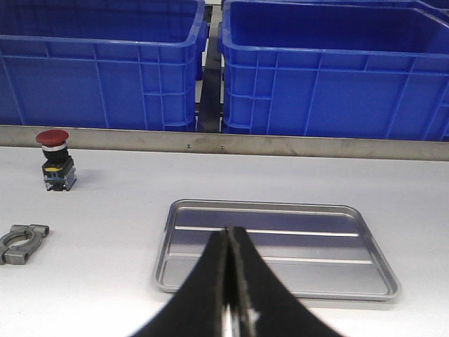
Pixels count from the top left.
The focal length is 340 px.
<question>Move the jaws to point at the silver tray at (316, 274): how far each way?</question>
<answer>About 9.0 centimetres to the right and 16.1 centimetres down.</answer>
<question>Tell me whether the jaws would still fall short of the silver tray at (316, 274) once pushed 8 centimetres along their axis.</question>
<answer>yes</answer>
